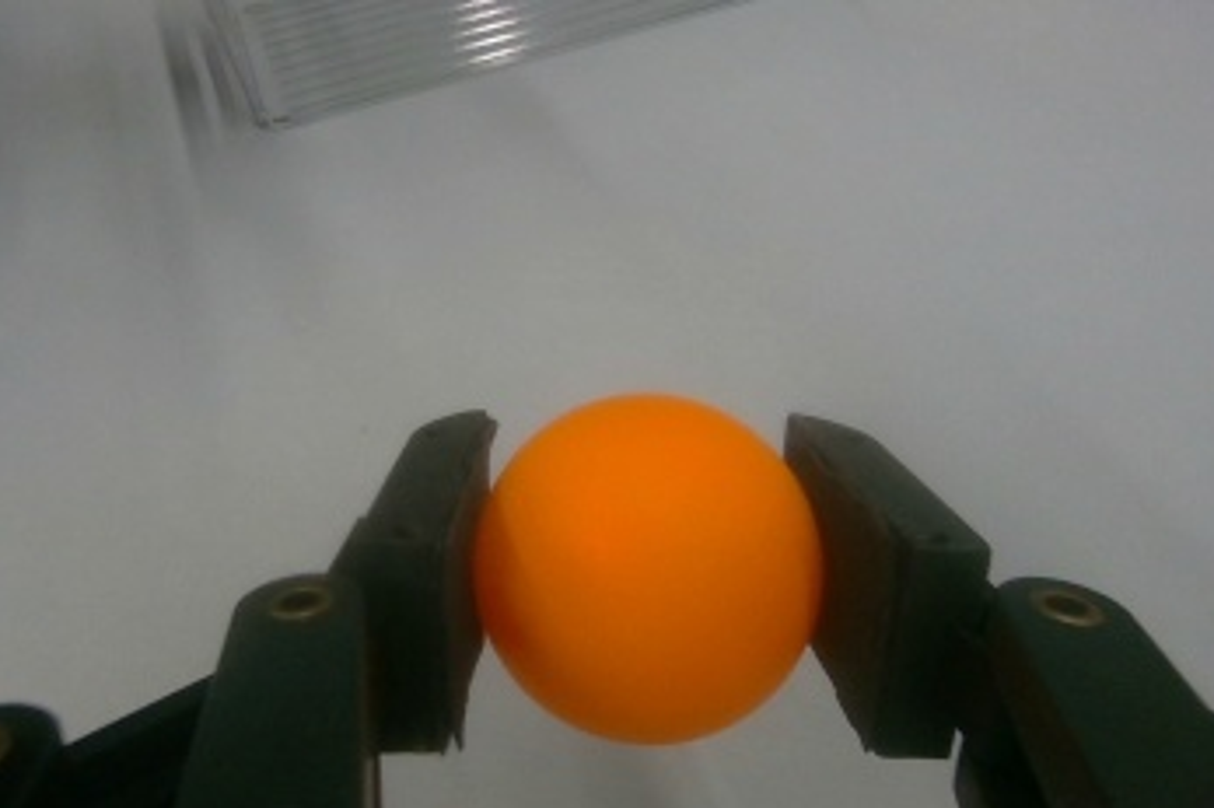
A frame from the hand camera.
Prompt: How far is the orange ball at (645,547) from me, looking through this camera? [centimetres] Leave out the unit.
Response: 7.6

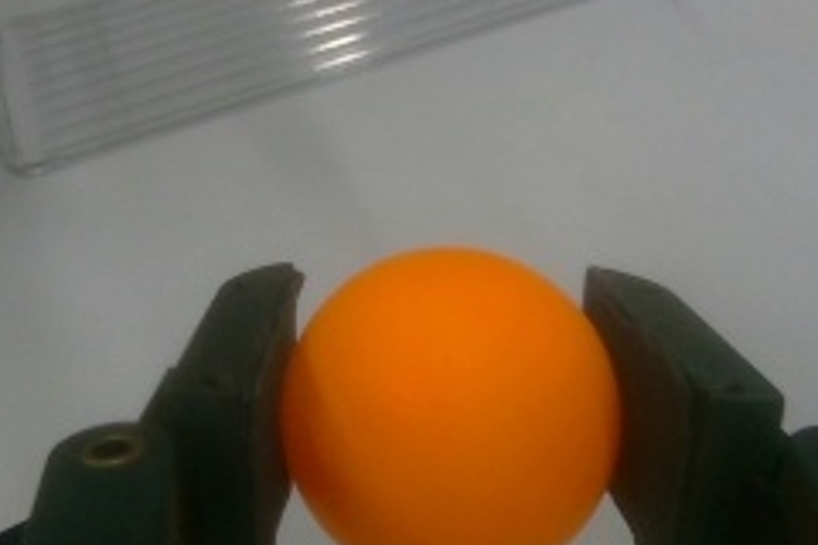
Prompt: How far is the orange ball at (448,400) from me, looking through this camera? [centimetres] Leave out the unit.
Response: 7.5

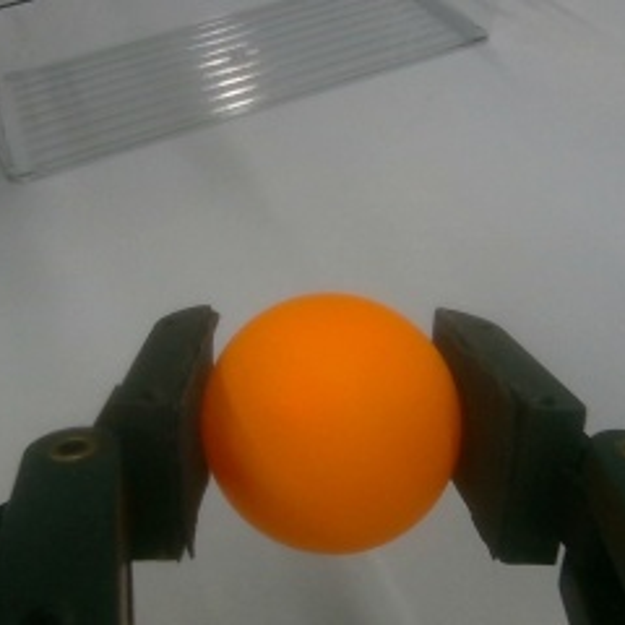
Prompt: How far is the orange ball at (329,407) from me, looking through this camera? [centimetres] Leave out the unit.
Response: 7.6

